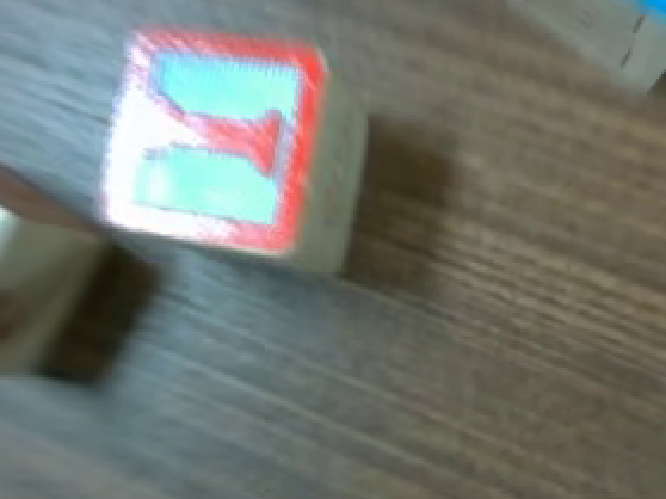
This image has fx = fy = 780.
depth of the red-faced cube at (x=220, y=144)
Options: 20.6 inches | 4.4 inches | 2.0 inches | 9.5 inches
4.4 inches
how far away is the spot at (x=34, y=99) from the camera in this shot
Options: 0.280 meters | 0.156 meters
0.156 meters
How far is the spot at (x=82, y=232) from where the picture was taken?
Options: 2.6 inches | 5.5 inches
5.5 inches
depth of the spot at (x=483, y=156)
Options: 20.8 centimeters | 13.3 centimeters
13.3 centimeters
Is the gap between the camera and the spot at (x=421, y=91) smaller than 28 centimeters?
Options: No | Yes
Yes
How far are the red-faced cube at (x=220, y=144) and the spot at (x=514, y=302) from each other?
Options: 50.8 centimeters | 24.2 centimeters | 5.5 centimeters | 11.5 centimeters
5.5 centimeters
